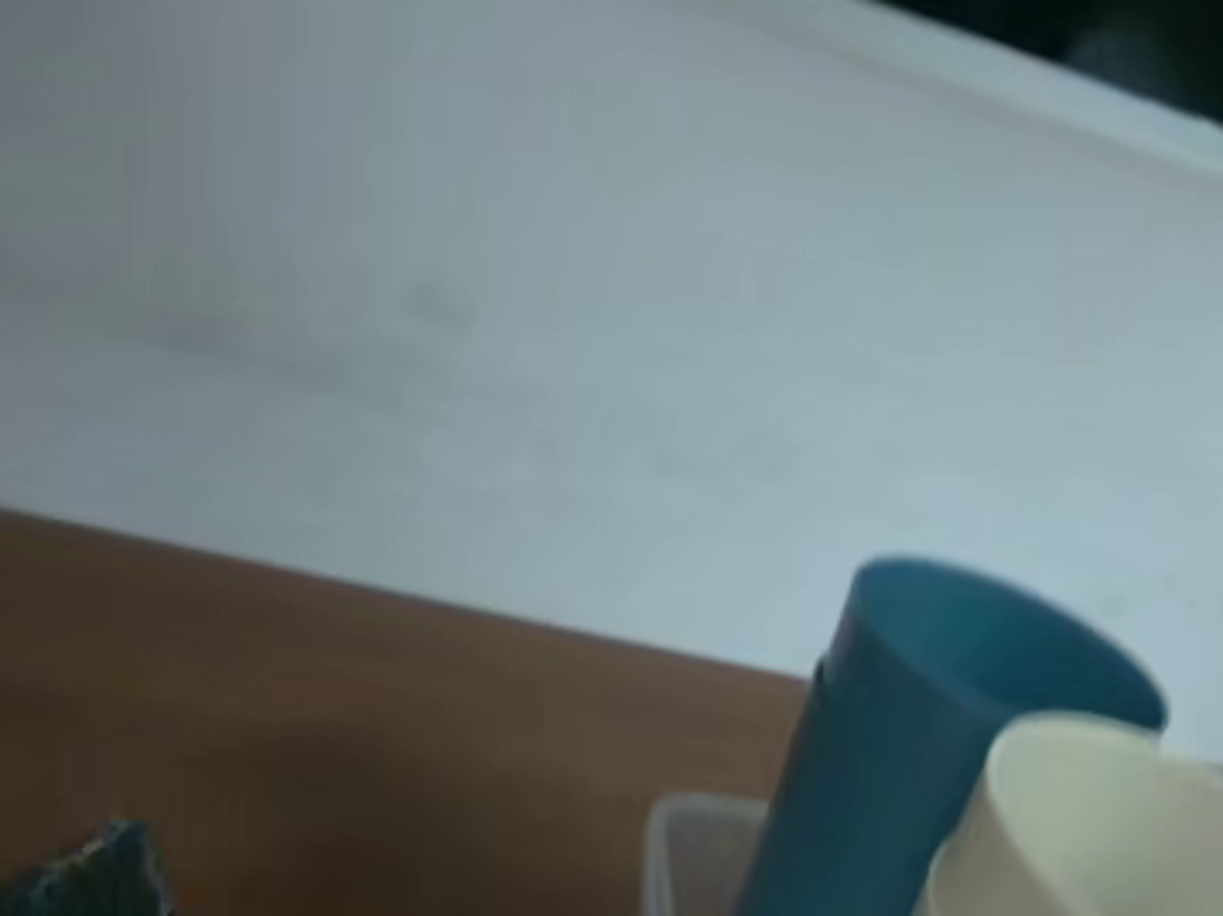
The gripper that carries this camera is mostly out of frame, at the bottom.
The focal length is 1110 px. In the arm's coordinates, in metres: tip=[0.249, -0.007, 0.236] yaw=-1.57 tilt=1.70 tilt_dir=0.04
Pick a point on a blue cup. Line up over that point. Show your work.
Blue cup: at (866, 801)
Spot straight below the gripper: below the picture
Offset right in the picture ≈ 0.068 m
Offset up in the picture ≈ 0.162 m
Picture right, in the arm's axes = (cos(yaw), sin(yaw)) = (cos(-1.57), sin(-1.57)) = (0.001, -1.000)
Picture up, in the arm's axes = (-sin(yaw), cos(yaw)) = (1.000, 0.001)
Move = offset right × picture right + offset up × picture up = 0.068 × (0.001, -1.000) + 0.162 × (1.000, 0.001) = (0.162, -0.068) m
New position = tip + move = (0.249, -0.007) + (0.162, -0.068) = (0.411, -0.075) m
Length of the move = √(0.162² + (-0.068)²) = 0.176 m
Lined up before moving (within 0.02 m)? 0.176 ≥ 0.02, so no
